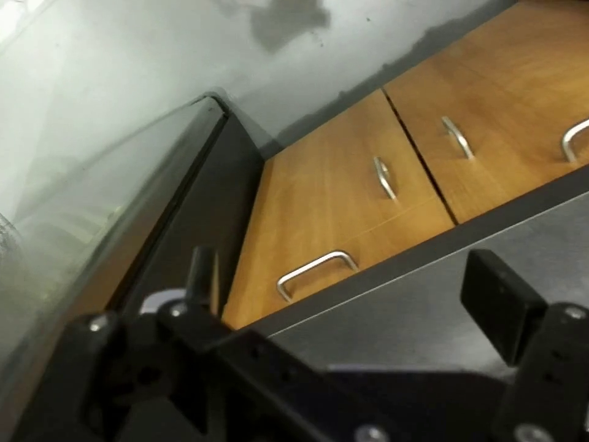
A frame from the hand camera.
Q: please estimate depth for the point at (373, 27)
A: 1.13 m.
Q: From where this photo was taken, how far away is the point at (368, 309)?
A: 0.47 m.
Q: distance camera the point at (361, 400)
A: 0.08 m.
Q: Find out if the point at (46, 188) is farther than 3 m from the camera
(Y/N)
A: N.
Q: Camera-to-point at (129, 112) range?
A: 1.28 m.
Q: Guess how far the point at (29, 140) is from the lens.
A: 1.35 m.
